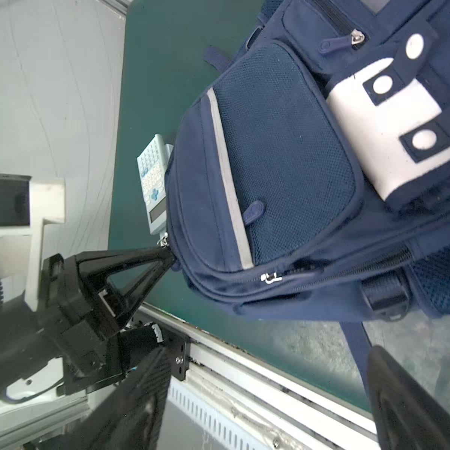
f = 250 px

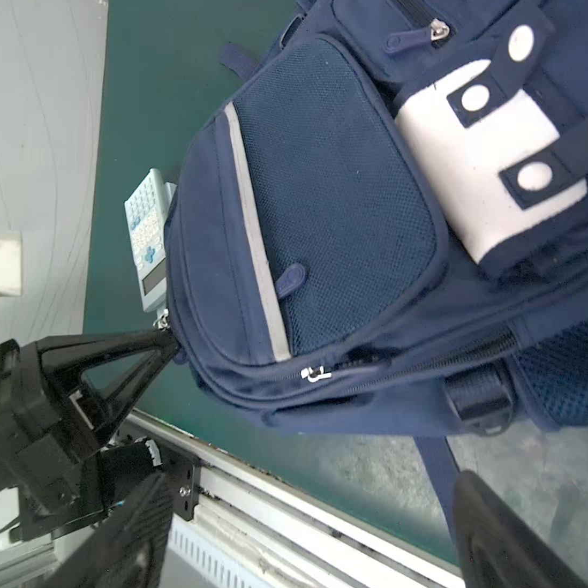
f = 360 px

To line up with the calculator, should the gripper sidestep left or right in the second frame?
left
